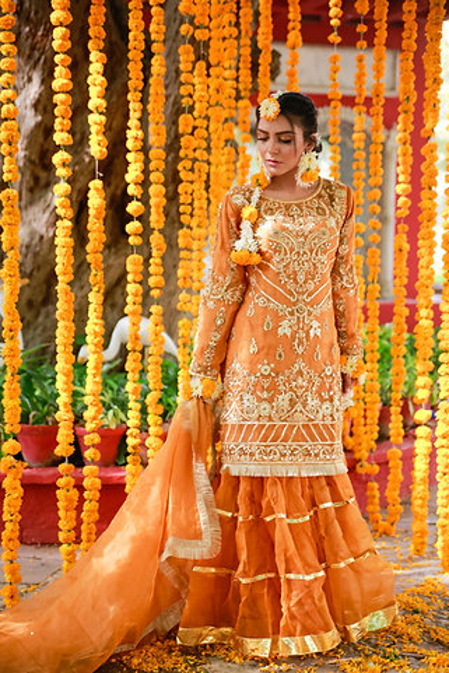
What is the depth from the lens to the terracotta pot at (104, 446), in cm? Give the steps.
Edges: (75, 432), (125, 432)
Physical size across the view ≈ 24.7 cm
Size in pixels = 125 - 75 = 50 px
Focal length ≈ 1530 px
Distance = focal length × physical size / size in pixels = 1530 × 24.7 / 50 = 755.8 cm
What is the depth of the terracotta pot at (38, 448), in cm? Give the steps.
Edges: (38, 424), (38, 467)
Physical size across the view ≈ 20.8 cm
Size in pixels = 467 - 424 = 43 px
Distance = focal length × physical size / size in pixels = 1530 × 20.8 / 43 = 740.1 cm
